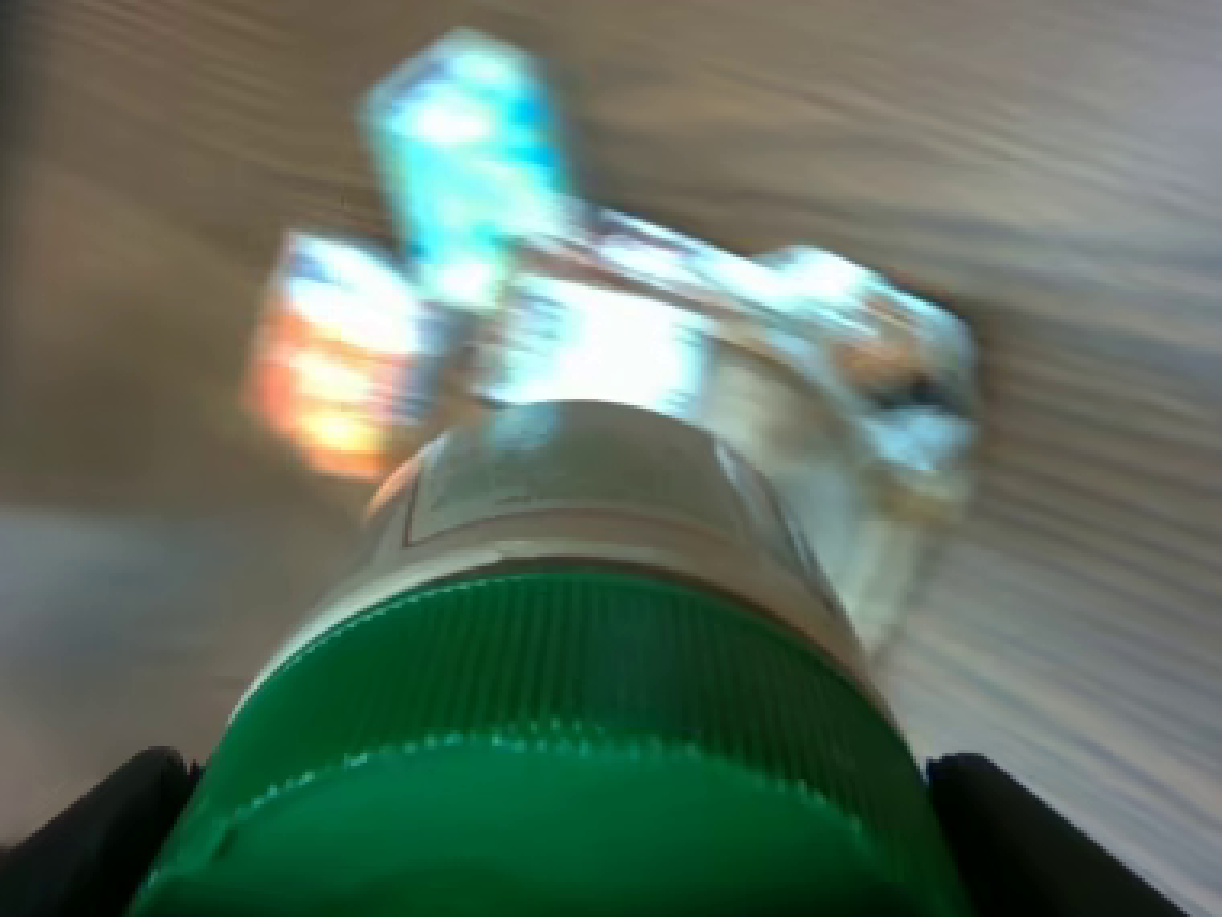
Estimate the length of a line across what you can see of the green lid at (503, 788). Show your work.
Physical size ≈ 5.3 cm
Edge pixels: (200, 788), (921, 788)
Size in pixels = 921 - 200 = 721 px
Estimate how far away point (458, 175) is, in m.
0.336
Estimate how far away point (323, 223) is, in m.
0.410
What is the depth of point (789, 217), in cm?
30.7
